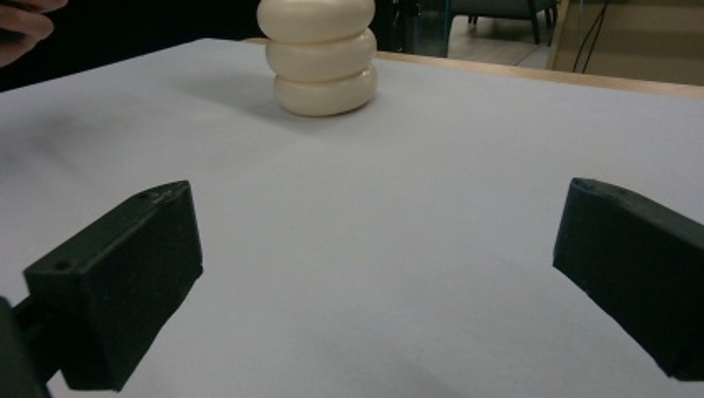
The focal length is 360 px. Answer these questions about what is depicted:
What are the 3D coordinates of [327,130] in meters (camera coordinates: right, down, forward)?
(-0.020, -0.061, 0.314)

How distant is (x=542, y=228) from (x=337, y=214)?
0.113m

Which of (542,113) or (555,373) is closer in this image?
(555,373)

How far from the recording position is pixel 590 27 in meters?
1.240

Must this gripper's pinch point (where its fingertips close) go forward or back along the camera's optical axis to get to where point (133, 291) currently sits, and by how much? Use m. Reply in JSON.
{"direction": "back", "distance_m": 0.046}

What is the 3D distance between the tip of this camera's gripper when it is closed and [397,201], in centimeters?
11.2

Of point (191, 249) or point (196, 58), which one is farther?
point (196, 58)

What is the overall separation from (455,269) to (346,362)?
0.069 meters

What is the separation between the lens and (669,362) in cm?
6.5

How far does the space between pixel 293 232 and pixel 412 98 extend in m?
0.215

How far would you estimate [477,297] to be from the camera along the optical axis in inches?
6.31

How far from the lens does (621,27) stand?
3.899 ft

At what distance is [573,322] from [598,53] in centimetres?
147.2

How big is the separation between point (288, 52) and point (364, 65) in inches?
2.68

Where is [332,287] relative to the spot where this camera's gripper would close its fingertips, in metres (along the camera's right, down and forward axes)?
(-0.017, 0.034, 0.059)

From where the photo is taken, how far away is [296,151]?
286 mm

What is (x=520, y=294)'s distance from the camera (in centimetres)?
16.0

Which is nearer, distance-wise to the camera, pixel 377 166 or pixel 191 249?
pixel 191 249

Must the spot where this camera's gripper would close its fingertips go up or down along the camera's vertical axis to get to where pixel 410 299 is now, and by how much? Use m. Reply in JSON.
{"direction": "down", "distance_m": 0.037}

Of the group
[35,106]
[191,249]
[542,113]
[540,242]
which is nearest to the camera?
[191,249]

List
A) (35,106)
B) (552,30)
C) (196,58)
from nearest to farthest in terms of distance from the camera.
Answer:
(35,106) < (196,58) < (552,30)

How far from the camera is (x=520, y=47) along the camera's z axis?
305.0 centimetres

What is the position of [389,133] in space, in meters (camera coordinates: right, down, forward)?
(0.032, -0.055, 0.298)

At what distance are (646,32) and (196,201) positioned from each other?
1500 millimetres

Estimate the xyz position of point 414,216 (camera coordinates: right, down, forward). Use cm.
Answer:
(3.7, 1.0, 21.0)

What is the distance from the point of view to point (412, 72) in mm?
427

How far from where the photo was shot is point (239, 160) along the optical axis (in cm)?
28.2
